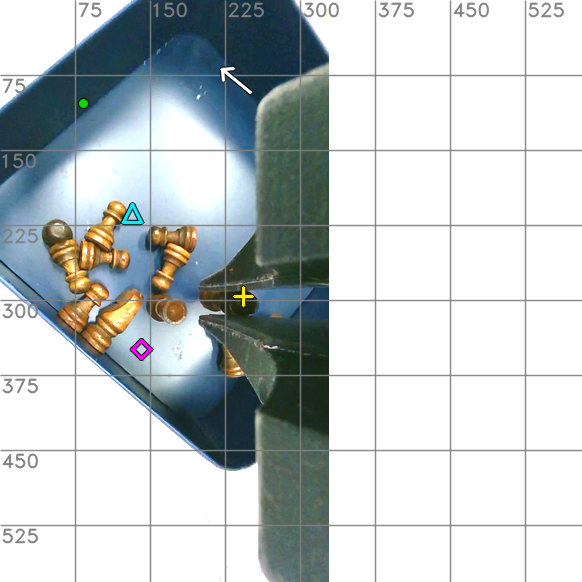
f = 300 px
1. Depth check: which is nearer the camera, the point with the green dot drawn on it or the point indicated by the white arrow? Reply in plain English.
The point with the green dot drawn on it, by the look of it.
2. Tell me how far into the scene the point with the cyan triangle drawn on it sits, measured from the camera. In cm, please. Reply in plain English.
17.6 centimetres or so.
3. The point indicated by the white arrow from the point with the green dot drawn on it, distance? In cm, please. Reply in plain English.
About 9.6 centimetres apart.
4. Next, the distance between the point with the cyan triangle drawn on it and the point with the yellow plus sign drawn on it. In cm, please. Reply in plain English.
I'd say 8.7 centimetres.
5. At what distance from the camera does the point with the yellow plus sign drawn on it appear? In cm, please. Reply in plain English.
Approximately 12.6 centimetres.
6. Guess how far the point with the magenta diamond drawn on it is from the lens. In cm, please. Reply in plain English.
Looks like 18.0 centimetres.
